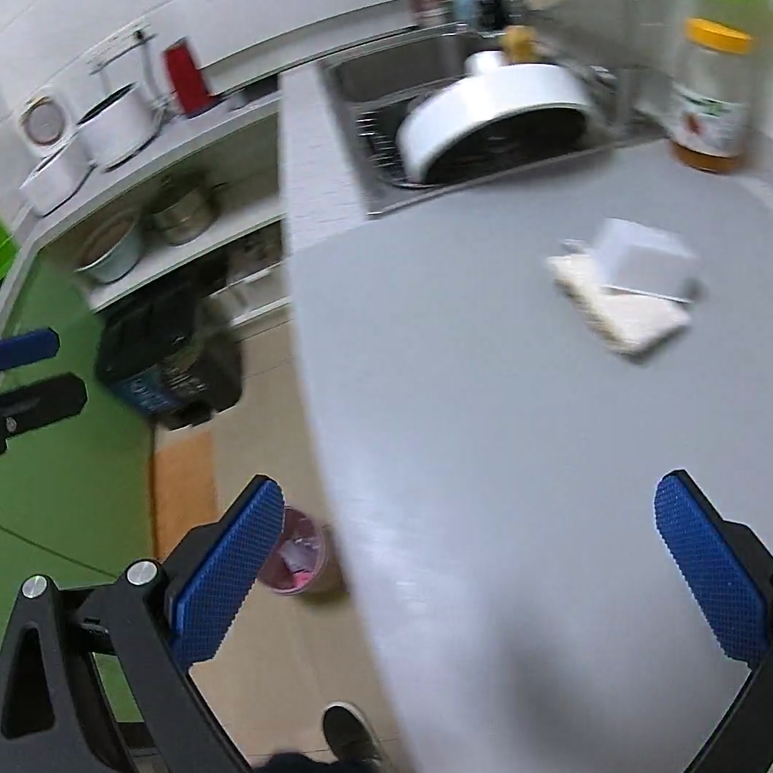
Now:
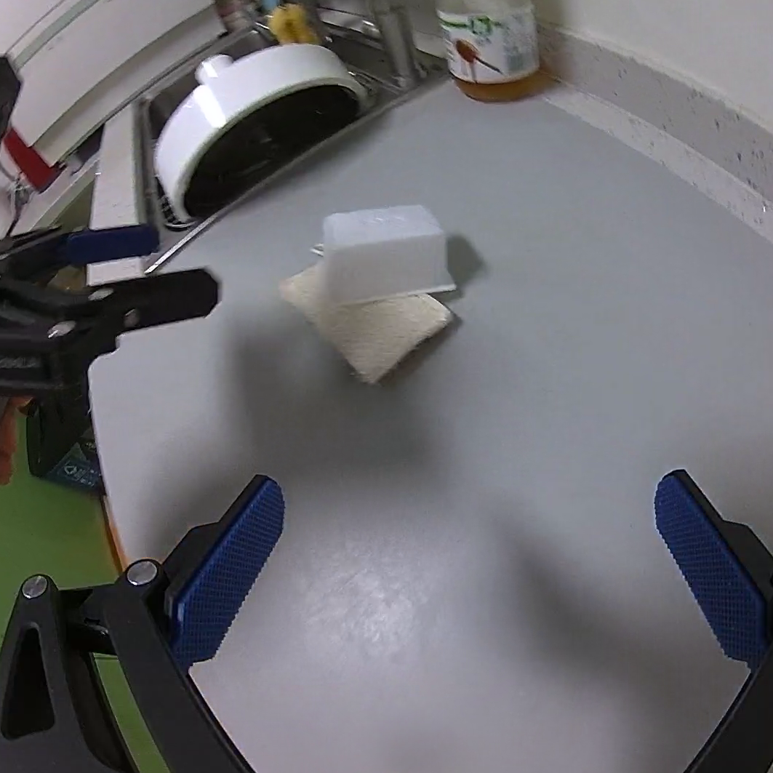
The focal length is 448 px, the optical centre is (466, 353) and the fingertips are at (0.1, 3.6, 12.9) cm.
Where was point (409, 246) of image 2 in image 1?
[674, 260]
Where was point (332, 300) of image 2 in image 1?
[607, 282]
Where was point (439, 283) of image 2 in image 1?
[680, 295]
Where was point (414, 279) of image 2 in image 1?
[664, 286]
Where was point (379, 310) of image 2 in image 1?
[637, 301]
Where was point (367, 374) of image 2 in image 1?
[627, 347]
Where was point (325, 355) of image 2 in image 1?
[577, 325]
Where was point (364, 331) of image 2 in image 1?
[629, 313]
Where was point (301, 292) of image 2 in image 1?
[571, 271]
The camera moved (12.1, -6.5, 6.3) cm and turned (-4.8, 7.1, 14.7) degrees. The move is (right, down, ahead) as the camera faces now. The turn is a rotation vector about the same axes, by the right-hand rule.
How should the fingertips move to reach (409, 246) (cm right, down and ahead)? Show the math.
In image 1: (674, 260)
Lens distortion: too large to triangulate
Estimated depth ~ 24.5 cm
Right of the camera ~ -3.2 cm
Down from the camera ~ -6.0 cm
From the fingertips = (right, down, depth) - fingertips = (-3.2, -6.0, 24.5) - (0.1, 3.6, 12.9) = (-3.3, -9.6, 11.6) cm
Between the fingers? no
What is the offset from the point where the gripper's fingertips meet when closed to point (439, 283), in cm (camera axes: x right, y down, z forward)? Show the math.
In image 1: (680, 295)
Lens distortion: too large to triangulate
Estimated depth ~ 26.7 cm
Right of the camera = (x - centre x) * depth / focal length = (439 - 466) * 26.7 / 448 = -1.6 cm
Down from the camera = (y - centre y) * depth / focal length = (283 - 353) * 26.7 / 448 = -4.2 cm
From the fingertips = (right, down, depth) - fingertips = (-1.6, -4.2, 26.7) - (0.1, 3.6, 12.9) = (-1.7, -7.8, 13.8) cm
Between the fingers? no
